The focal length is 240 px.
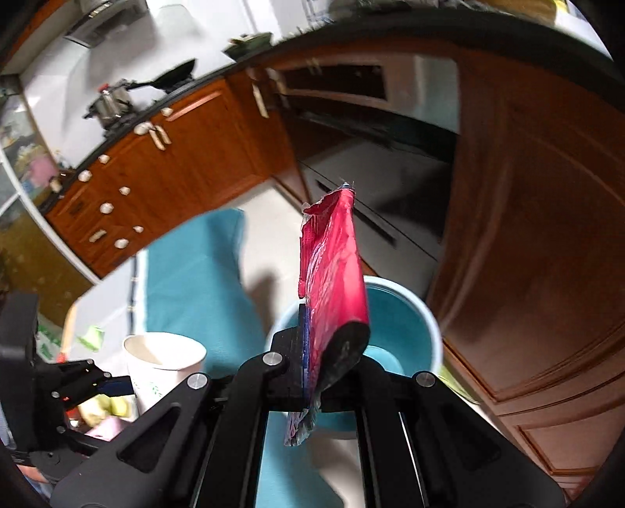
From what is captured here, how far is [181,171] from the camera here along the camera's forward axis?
104.5 cm

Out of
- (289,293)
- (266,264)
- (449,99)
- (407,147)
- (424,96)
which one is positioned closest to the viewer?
(449,99)

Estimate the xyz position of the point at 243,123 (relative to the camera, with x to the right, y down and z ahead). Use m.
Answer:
(-0.331, -0.646, 1.058)

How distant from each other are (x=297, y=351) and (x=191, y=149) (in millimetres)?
1209

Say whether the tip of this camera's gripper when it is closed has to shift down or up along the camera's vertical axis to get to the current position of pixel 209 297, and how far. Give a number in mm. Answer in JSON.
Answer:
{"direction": "down", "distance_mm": 32}

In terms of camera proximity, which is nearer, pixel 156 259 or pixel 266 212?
pixel 156 259

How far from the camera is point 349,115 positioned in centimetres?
36.7

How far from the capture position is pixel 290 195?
1124mm

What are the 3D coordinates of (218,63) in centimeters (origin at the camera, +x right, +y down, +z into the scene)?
(-52.9, -110.6, 101.1)

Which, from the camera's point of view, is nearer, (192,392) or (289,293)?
(192,392)

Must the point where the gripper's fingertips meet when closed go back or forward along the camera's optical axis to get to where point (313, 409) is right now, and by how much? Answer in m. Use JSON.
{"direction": "back", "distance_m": 0.058}

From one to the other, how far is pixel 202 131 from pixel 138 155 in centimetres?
34.7

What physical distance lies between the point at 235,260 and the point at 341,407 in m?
0.475

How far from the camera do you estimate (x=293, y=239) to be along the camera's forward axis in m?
1.080

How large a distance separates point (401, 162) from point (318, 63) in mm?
235

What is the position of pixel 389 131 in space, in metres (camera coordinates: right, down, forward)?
(0.117, -0.176, 0.305)

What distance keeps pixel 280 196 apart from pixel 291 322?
1.086 m

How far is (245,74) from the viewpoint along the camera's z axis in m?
0.644

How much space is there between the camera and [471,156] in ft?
0.663

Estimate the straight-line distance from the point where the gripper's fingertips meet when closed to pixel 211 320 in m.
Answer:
0.228

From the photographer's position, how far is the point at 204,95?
872 millimetres

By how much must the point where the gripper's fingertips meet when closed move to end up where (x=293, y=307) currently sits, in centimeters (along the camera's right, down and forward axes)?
(-2.4, 4.6, 21.7)

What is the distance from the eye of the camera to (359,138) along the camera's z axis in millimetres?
387

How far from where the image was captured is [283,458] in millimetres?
189

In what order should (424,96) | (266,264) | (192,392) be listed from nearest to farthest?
(192,392)
(424,96)
(266,264)

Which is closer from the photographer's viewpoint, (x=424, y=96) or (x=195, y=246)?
(x=424, y=96)

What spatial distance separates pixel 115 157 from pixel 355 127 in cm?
112.2
